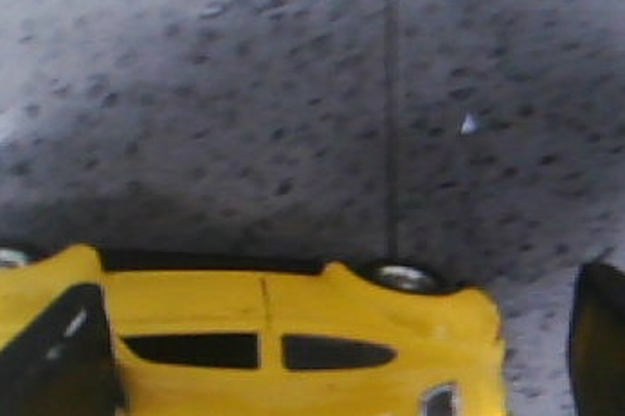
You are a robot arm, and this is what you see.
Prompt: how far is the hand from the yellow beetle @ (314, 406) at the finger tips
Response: 1.0 centimetres

